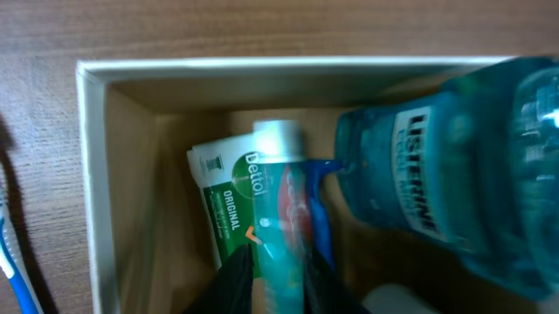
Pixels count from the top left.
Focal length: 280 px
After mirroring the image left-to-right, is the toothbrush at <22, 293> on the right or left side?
Right.

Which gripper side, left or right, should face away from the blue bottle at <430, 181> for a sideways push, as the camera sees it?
Left.

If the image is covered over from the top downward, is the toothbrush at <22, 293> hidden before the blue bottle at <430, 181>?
No.

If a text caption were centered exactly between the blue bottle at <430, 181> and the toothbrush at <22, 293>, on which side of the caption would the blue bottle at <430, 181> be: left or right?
Right.

